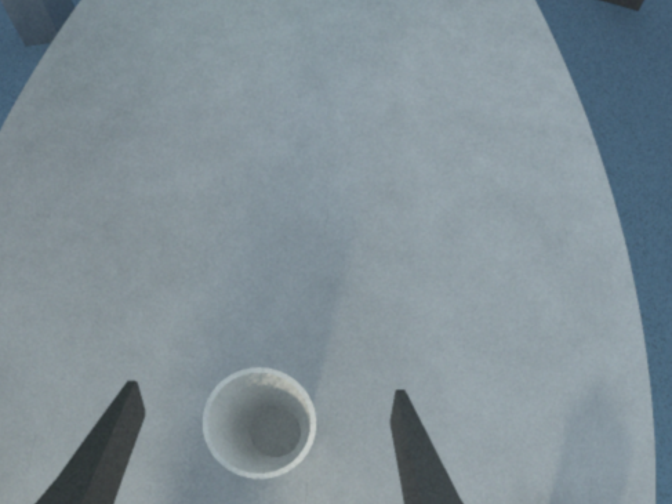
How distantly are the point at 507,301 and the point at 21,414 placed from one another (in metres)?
0.454

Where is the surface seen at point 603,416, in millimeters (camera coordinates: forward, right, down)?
(342, 241, 148)

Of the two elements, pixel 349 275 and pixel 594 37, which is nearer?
pixel 349 275

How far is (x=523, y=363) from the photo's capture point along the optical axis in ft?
1.196

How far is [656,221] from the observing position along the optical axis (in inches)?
45.53

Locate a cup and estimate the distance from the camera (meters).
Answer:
(258, 423), 0.335 meters

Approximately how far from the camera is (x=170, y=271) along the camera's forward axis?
1.290 feet

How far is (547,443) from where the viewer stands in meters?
0.333

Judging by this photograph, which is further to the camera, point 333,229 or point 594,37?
point 594,37

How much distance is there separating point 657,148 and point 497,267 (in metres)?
1.371

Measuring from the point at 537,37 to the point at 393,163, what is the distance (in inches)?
13.39

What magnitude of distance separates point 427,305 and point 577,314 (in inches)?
5.88

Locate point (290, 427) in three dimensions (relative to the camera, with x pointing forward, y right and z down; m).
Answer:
(0.335, -0.034, 0.137)

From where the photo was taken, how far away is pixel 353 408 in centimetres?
34.7

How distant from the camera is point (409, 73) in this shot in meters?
0.513

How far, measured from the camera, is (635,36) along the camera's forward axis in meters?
1.590

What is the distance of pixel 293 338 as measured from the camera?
371mm

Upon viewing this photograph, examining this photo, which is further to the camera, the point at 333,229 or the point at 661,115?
the point at 661,115
